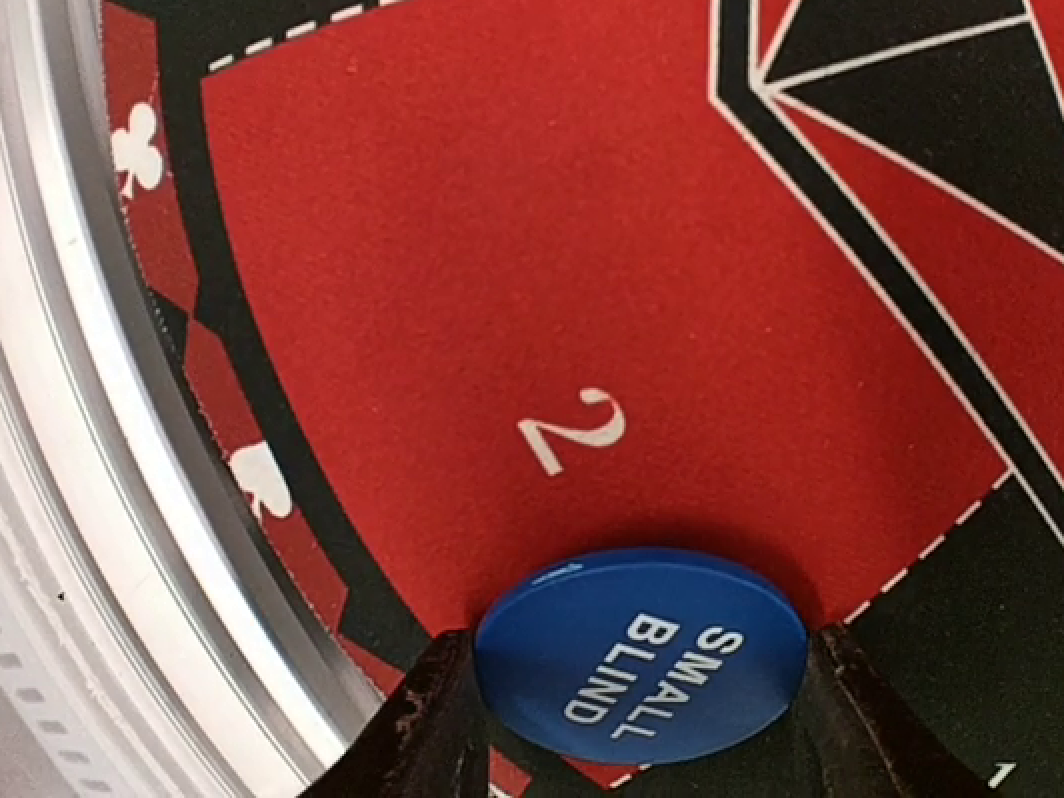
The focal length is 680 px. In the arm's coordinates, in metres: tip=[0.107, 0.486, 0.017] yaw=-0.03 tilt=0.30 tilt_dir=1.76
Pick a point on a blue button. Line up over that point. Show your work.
Blue button: at (637, 657)
Where the gripper would land: (642, 662)
Error right in the image ≈ 0.000 m
Error up in the image ≈ 0.004 m
Image right, in the arm's axes = (cos(yaw), sin(yaw)) = (cos(-0.03), sin(-0.03)) = (1.000, -0.030)
Image up, in the arm's axes = (-sin(yaw), cos(yaw)) = (0.030, 1.000)
Move = error right × image right + error up × image up = 0.000 × (1.000, -0.030) + 0.004 × (0.030, 1.000) = (0.000, 0.004) m
New position = tip + move = (0.107, 0.486) + (0.000, 0.004) = (0.107, 0.490) m
Length of the move = √(0.000² + 0.004²) = 0.004 m
Lined up to begin with (within 0.02 m)? 0.004 < 0.02, so yes
